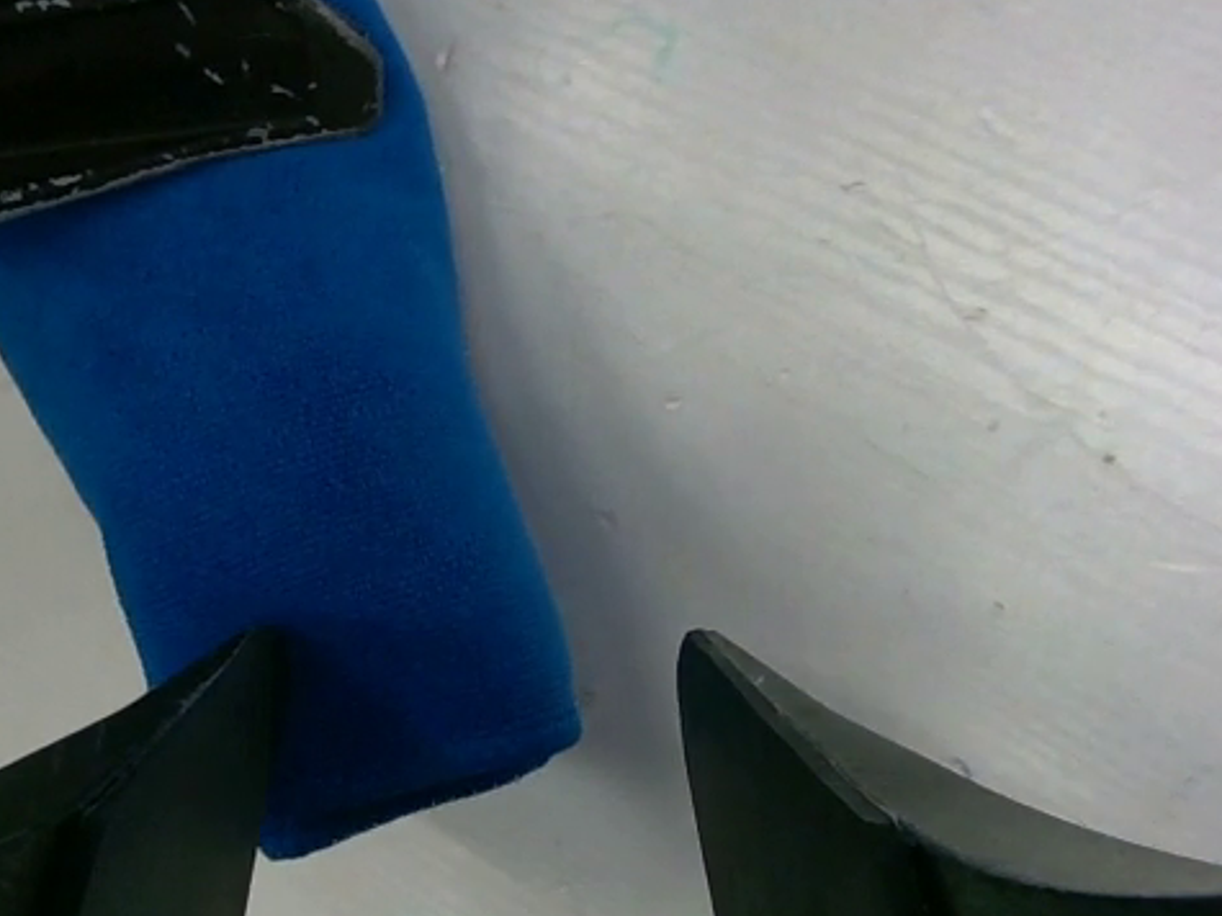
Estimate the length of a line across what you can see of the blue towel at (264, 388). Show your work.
Actual size: about 6.8 cm
Edges: (72, 478), (456, 299)
Size in the image = sqrt((456 - 72)^2 + (478 - 299)^2) = 424 px
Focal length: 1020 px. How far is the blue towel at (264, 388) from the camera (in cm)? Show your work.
Distance from the camera = focal length * actual size / size in the image = 1020 * 6.8 / 424 = 16.4 cm
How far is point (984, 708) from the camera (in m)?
0.179
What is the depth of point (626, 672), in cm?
19.7
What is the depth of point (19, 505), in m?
0.233
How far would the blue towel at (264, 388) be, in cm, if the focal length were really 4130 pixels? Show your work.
Distance from the camera = focal length * actual size / size in the image = 4130 * 6.8 / 424 = 66.2 cm
